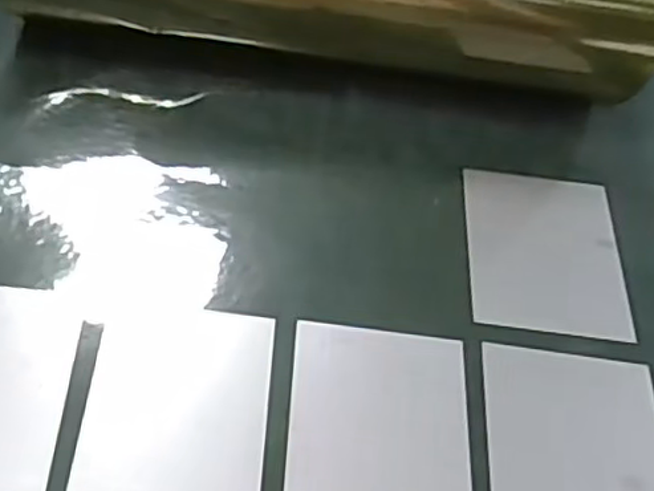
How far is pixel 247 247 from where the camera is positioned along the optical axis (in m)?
0.404

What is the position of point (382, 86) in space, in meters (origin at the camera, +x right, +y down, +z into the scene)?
(0.033, -0.096, 0.484)

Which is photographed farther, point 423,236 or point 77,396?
point 423,236

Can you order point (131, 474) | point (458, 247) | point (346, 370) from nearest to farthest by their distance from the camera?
point (131, 474) < point (346, 370) < point (458, 247)

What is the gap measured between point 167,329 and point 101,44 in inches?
7.82

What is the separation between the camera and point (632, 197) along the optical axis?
457 mm

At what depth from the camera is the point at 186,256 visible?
39.8 cm

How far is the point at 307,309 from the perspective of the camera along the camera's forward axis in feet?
1.271

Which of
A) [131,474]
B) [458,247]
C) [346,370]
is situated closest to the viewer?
[131,474]

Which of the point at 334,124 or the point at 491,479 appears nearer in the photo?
the point at 491,479

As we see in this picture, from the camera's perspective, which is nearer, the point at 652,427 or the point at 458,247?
the point at 652,427

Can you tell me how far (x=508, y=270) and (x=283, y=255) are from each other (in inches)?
4.56

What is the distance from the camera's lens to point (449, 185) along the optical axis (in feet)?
1.470

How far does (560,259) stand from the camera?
428mm

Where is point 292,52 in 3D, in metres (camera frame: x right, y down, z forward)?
(-0.022, -0.122, 0.499)

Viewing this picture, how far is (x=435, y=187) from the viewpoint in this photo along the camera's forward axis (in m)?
0.446

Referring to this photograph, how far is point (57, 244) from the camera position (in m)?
0.383

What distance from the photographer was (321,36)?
52.5 centimetres

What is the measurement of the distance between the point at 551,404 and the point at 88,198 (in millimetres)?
245

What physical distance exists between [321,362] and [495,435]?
0.083 metres

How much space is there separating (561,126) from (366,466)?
240 millimetres

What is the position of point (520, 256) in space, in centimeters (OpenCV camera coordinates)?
(9.9, 0.6, 42.6)

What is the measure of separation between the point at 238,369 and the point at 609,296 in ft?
0.630
